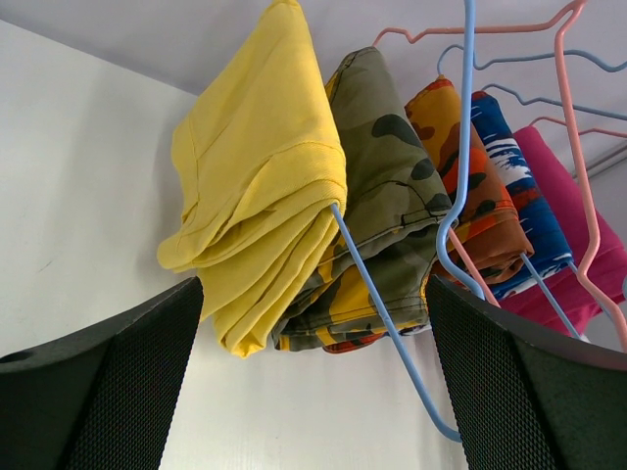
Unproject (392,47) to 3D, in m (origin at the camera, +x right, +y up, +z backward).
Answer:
(0.118, 0.298, -0.594)

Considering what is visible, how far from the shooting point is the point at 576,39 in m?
0.611

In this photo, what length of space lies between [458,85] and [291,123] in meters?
0.512

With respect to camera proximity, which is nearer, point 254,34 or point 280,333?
point 254,34

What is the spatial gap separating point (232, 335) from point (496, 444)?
299mm

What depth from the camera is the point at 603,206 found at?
84.7 centimetres

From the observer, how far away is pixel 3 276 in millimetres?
364

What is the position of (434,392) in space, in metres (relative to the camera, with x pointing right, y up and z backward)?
(0.183, -0.239, -0.591)

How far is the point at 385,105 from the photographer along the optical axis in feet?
1.139

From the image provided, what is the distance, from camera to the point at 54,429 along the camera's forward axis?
66 millimetres

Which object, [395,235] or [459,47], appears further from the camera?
[459,47]

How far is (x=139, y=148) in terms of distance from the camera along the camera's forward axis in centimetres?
51.0

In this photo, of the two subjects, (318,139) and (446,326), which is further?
(318,139)

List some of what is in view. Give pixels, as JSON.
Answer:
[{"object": "pale-blue hanger", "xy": [392, 335]}]

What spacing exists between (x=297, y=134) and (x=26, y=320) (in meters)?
0.315

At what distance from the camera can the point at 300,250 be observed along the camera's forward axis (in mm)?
279

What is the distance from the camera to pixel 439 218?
26.4 centimetres

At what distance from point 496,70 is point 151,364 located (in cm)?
72.5
